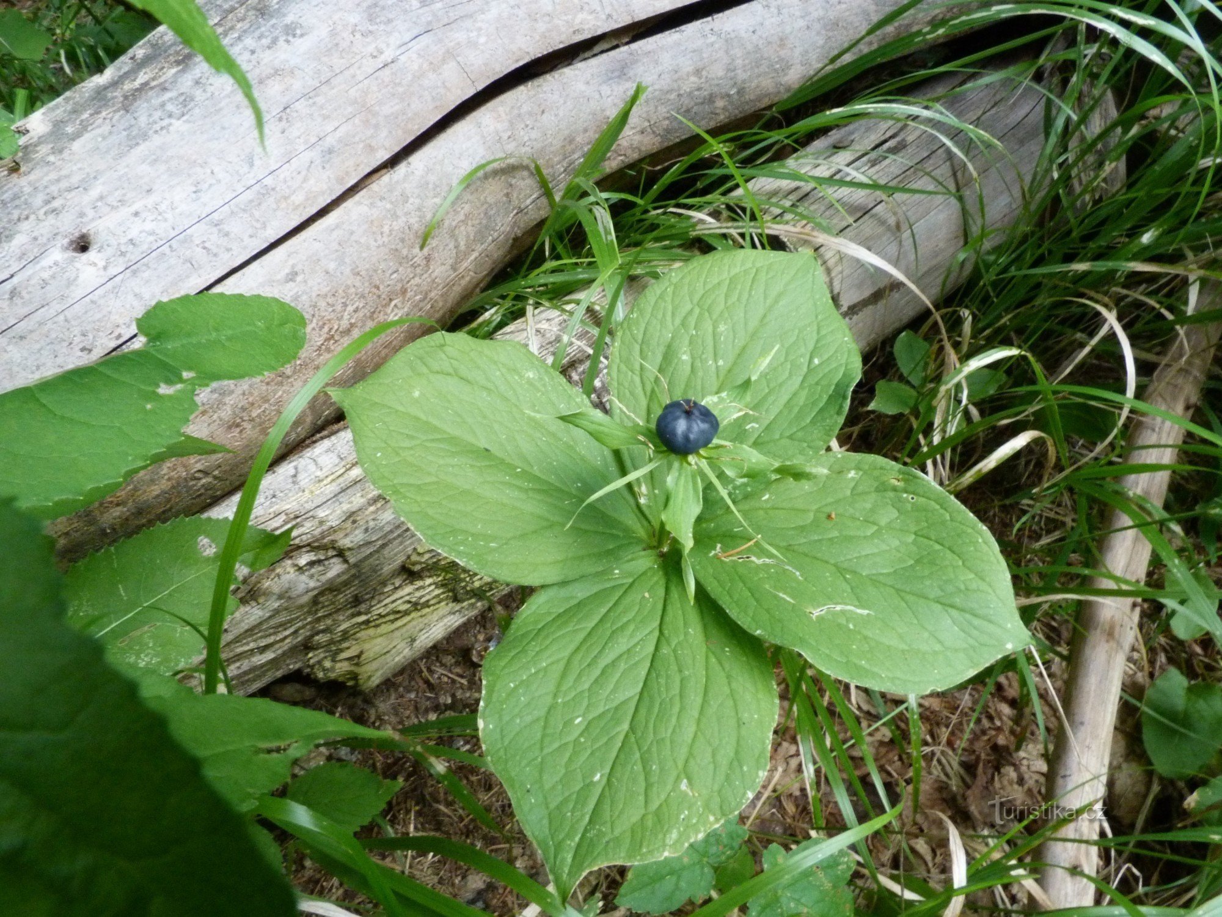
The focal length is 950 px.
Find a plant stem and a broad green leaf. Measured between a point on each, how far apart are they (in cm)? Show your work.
Plant stem: pixel (255, 480), depth ≈ 23.2 cm
Broad green leaf: pixel (624, 716), depth ≈ 21.8 cm
Difference in the image plane ≈ 10.5 cm
Depth difference = 23.2 - 21.8 = 1.4 cm
Straight-line distance = sqrt(difference in the image plane^2 + depth difference^2) = sqrt(10.5^2 + 1.4^2) = 10.6 cm
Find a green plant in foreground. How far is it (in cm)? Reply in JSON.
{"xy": [674, 549], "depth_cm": 25.4}
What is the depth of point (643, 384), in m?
0.26
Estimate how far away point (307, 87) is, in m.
0.31
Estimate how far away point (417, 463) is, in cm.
23.6
